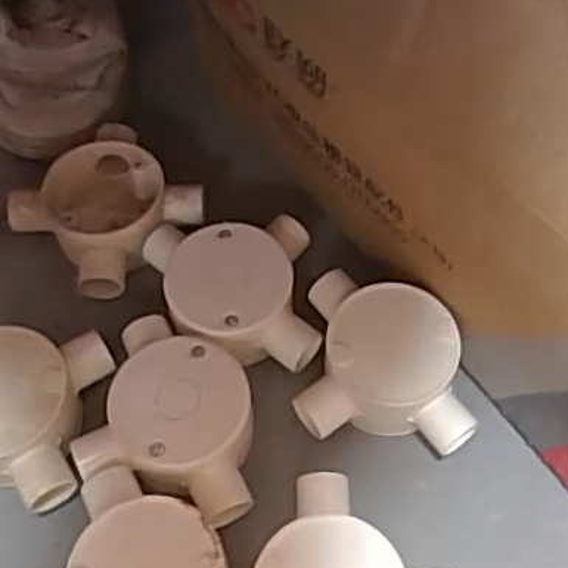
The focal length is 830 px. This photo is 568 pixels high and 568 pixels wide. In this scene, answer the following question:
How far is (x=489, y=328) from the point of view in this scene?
0.38 m

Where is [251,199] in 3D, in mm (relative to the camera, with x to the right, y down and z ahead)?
(-19, -50, 499)

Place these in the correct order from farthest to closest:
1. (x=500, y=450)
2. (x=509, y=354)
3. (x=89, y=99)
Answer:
(x=89, y=99), (x=500, y=450), (x=509, y=354)

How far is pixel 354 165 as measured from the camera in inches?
15.65

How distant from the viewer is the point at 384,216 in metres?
0.41

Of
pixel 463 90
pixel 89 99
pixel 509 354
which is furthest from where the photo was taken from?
pixel 89 99

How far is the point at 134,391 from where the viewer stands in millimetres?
394

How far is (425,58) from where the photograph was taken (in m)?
0.29

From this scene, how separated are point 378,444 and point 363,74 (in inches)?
7.55

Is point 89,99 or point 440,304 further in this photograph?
point 89,99

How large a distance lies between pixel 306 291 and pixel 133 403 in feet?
0.34

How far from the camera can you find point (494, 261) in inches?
12.95

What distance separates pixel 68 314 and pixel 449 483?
219 mm

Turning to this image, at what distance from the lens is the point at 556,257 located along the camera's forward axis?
0.944 feet

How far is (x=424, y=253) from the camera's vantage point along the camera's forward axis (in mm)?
395

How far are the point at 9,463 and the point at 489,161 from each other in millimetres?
250

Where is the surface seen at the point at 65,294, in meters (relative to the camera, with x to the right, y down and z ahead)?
(-0.120, 0.005, 0.468)

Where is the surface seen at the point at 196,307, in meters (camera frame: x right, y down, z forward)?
(-0.043, 0.011, 0.414)

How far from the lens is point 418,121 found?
31.2 cm

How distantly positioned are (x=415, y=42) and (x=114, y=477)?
0.762ft

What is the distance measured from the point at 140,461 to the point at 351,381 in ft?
0.33

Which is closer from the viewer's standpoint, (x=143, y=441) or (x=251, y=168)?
(x=143, y=441)

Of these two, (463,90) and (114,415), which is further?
(114,415)
